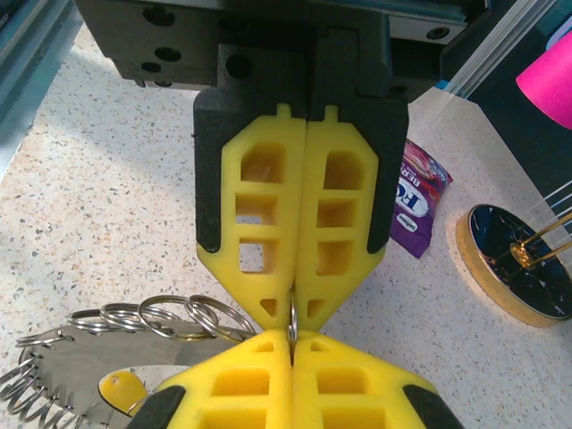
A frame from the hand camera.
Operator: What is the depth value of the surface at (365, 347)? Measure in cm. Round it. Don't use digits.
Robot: Twenty-seven centimetres.
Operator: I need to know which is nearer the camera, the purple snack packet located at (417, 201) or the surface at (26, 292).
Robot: The surface at (26, 292).
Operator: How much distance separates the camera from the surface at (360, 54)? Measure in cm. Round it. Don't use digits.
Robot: Eight centimetres.
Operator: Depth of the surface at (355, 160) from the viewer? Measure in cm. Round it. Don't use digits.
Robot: Nine centimetres.
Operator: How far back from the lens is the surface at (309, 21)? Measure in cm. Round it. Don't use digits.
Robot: Eight centimetres.
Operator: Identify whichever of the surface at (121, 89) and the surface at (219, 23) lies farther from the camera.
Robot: The surface at (121, 89).
